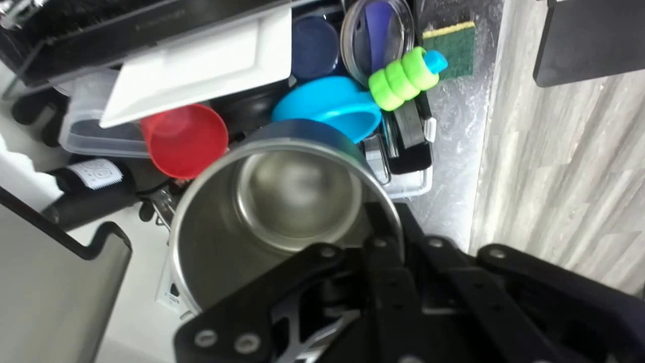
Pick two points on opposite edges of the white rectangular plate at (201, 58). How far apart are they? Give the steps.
Real span ≈ 18.5 cm
Opposite edges: (106, 104), (291, 39)
Span in pixels = √((291 − 106)² + (104 − 39)²) = 196 px
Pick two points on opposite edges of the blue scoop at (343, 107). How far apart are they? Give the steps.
Real span ≈ 10.0 cm
Opposite edges: (288, 93), (381, 118)
Span in pixels = √((381 − 288)² + (118 − 93)²) = 96 px
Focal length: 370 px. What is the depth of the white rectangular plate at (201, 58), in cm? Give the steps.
Distance from the camera = focal length × real span ÷ span in pixels = 370 × 18.5 ÷ 196 = 34.9 cm
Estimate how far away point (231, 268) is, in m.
0.195
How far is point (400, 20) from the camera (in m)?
0.342
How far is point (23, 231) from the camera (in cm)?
36.7
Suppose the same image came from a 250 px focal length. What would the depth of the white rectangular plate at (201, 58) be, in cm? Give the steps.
Distance from the camera = focal length × real span ÷ span in pixels = 250 × 18.5 ÷ 196 = 23.6 cm
